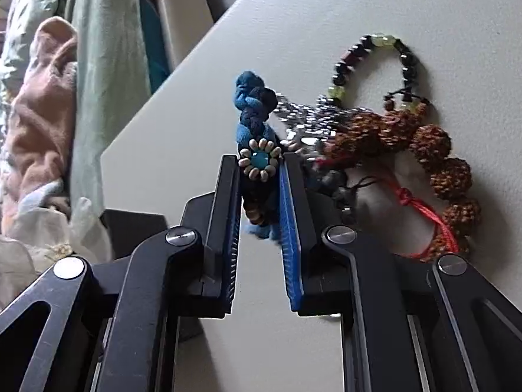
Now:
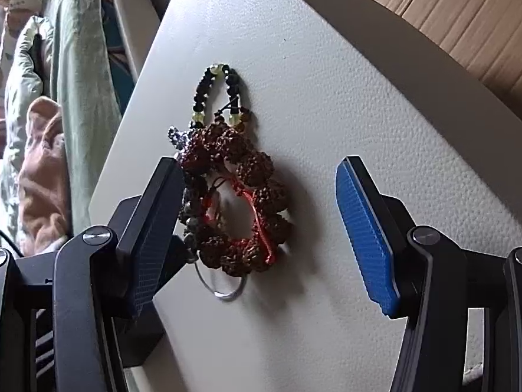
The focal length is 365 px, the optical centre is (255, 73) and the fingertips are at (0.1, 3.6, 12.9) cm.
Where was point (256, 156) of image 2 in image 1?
[464, 165]
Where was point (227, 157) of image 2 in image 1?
[425, 160]
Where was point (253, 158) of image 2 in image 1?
[462, 167]
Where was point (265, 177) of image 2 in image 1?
[466, 192]
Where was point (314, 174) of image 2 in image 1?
[516, 195]
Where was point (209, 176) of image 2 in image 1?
[354, 172]
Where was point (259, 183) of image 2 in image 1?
[461, 198]
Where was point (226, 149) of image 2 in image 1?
[431, 150]
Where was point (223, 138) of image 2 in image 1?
[428, 136]
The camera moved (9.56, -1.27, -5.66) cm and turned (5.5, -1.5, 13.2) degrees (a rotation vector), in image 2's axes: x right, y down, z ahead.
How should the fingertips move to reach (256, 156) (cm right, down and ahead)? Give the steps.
Match in image 1: (464, 165)
Lens distortion: too large to triangulate
Estimated depth ~ 17.9 cm
Right of the camera = (x - centre x) * depth / focal length = (256 - 255) * 17.9 / 365 = 0.0 cm
Down from the camera = (y - centre y) * depth / focal length = (156 - 73) * 17.9 / 365 = 4.1 cm
Offset = (right, down, depth) - fingertips = (0.0, 4.1, 17.9) - (0.1, 3.6, 12.9) = (-0.1, 0.5, 5.0) cm
Between the fingers? no
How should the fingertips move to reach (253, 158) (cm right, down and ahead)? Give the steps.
Match in image 1: (462, 167)
Lens distortion: too large to triangulate
Estimated depth ~ 17.9 cm
Right of the camera = (x - centre x) * depth / focal length = (253 - 255) * 17.9 / 365 = -0.1 cm
Down from the camera = (y - centre y) * depth / focal length = (158 - 73) * 17.9 / 365 = 4.2 cm
Offset = (right, down, depth) - fingertips = (-0.1, 4.2, 17.9) - (0.1, 3.6, 12.9) = (-0.2, 0.6, 5.0) cm
Between the fingers? no
